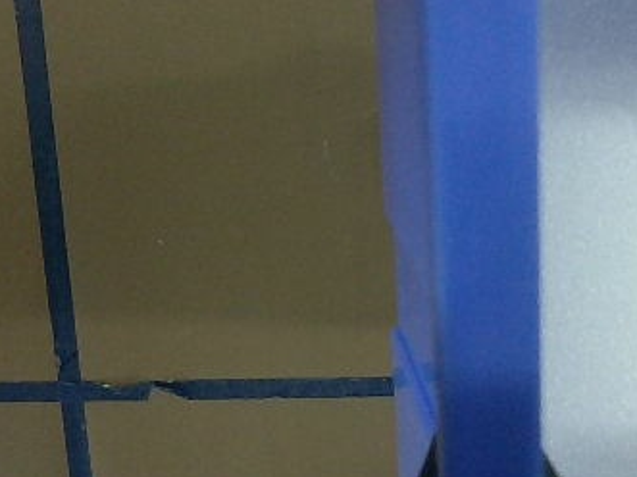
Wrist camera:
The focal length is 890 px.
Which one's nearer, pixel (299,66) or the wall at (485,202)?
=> The wall at (485,202).
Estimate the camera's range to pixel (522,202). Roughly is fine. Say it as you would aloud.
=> Ten centimetres.
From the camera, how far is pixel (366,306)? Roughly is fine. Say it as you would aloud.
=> Thirty-nine centimetres.
